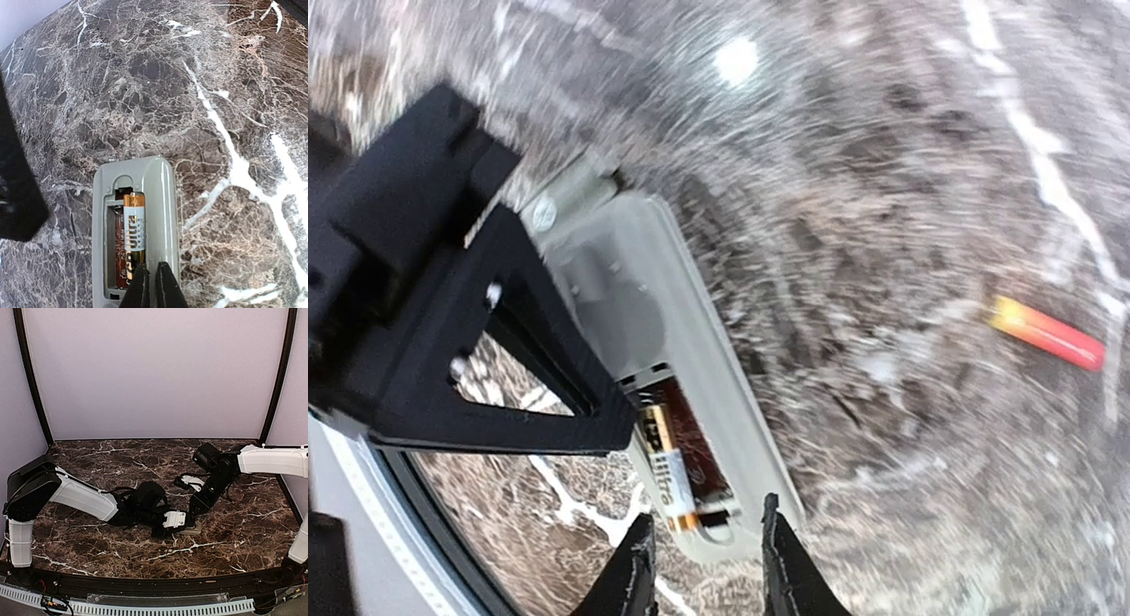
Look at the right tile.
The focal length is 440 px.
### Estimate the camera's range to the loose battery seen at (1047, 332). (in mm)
107 mm.

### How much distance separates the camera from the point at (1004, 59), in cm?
10.6 cm.

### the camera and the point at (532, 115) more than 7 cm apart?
Yes.

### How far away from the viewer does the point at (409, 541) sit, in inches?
9.2 in.

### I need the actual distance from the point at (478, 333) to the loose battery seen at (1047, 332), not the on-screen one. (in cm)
15.9 cm.

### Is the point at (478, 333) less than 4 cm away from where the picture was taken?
No.

